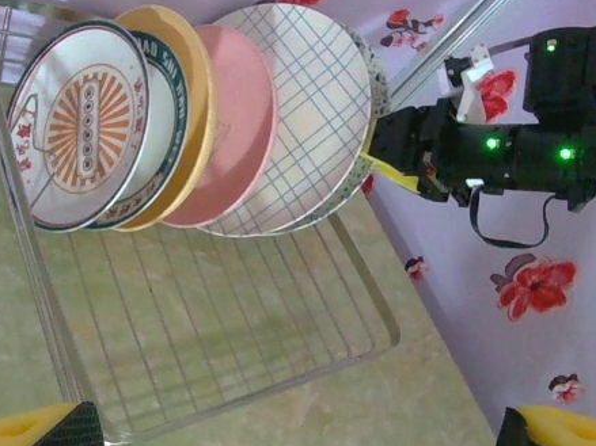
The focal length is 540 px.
Q: How far must the end effector move forward until its tips are level with the yellow plate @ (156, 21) (cm)? Return JSON.
A: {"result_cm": 41.3}
Q: Tell me the distance from the viewpoint to the dish rack @ (173, 326). Answer in cm. Return JSON.
A: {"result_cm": 51.1}
Q: How should I move — left/right, up/down — so the gripper aims at the yellow plate (cm)? Return JSON. Use signs: + is right and down.
A: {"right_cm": -12.7, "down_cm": -0.8}
